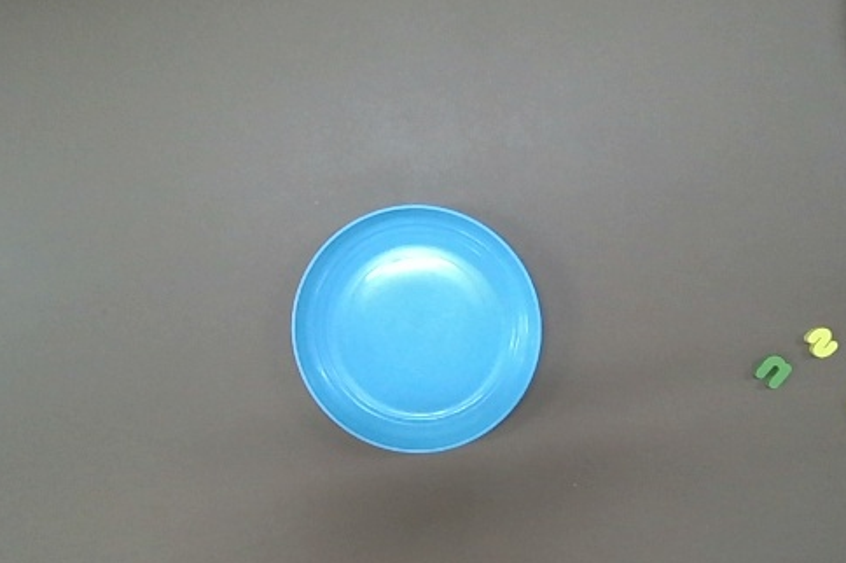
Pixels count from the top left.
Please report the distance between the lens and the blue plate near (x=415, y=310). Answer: Somewhere near 21.7 inches.
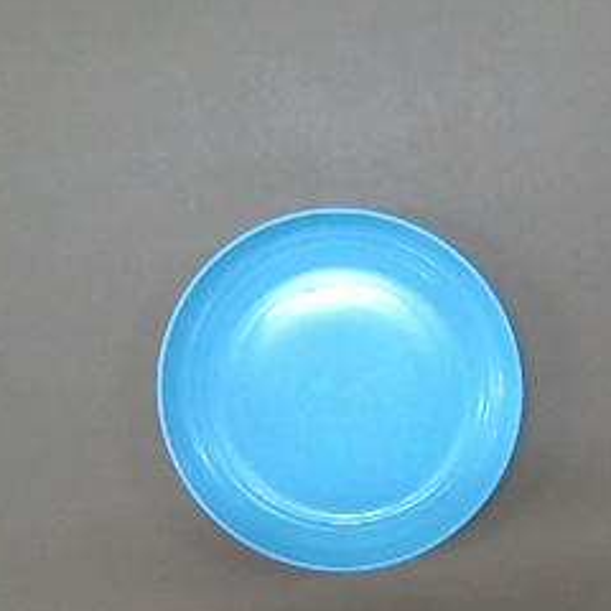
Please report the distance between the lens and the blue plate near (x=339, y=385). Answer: Somewhere near 21.6 inches.
